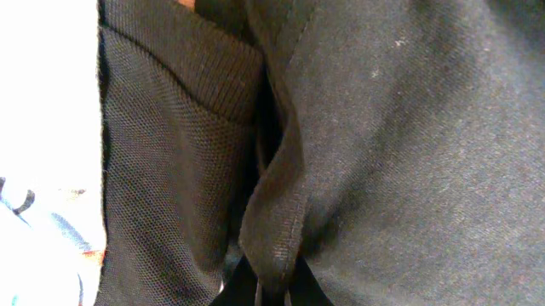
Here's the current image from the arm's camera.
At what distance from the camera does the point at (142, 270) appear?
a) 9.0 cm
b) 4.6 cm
a) 9.0 cm
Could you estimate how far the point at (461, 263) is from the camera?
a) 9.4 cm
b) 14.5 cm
a) 9.4 cm
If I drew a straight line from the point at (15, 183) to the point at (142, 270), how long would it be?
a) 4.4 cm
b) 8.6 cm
a) 4.4 cm
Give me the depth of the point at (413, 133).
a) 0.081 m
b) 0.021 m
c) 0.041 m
a) 0.081 m
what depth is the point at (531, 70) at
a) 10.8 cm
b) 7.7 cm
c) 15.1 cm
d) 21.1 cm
b) 7.7 cm
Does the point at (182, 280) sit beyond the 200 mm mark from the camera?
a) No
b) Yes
a) No
